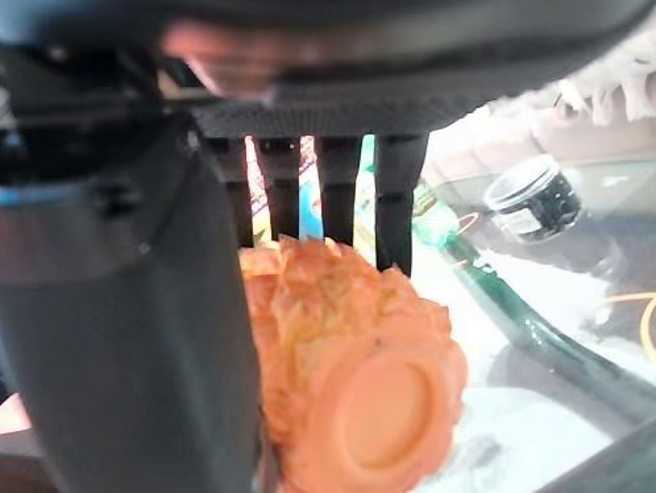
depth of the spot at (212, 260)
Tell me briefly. Roughly 2.5 inches from the viewpoint.
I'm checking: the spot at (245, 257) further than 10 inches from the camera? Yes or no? No
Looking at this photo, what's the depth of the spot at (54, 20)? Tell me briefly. 1.8 inches or so.
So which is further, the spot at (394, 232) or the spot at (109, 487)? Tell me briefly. The spot at (394, 232) sits farther back.
